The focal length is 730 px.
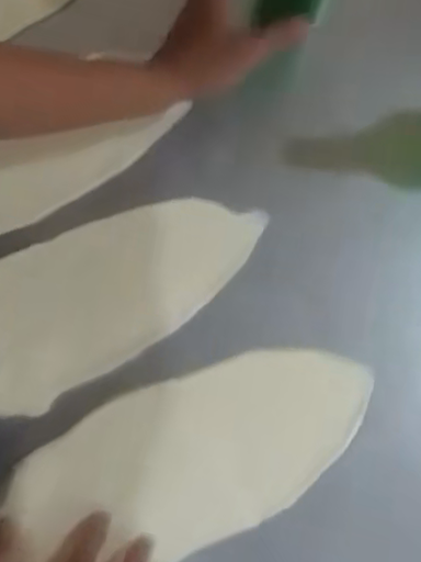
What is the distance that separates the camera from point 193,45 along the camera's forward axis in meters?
0.576

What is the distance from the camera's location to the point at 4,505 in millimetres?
598

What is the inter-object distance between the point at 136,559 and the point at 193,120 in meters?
0.395

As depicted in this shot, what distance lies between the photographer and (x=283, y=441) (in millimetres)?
617

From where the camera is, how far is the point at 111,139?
66.9cm

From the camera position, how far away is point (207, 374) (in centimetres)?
63.3

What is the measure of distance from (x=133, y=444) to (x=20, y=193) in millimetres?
243

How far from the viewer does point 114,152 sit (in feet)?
2.190

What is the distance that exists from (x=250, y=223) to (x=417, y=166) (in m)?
0.170

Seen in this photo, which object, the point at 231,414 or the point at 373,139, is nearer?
the point at 231,414

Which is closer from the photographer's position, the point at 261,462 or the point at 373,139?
the point at 261,462

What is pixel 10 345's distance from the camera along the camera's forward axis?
0.624m

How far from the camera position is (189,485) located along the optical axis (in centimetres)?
61.8

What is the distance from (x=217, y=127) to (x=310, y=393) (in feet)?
0.885

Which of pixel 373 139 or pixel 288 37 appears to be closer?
pixel 288 37

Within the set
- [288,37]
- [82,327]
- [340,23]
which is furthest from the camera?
[340,23]

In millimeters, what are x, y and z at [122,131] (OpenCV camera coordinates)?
(-84, -141, 672)

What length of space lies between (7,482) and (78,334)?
0.133 m

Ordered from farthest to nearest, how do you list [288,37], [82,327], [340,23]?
[340,23]
[82,327]
[288,37]

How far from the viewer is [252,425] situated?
0.621m

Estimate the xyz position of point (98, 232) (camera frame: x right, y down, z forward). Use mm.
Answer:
(-102, -45, 653)

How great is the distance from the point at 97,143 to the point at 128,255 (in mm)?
110

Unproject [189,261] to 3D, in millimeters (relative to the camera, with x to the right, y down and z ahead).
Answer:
(-20, -18, 669)
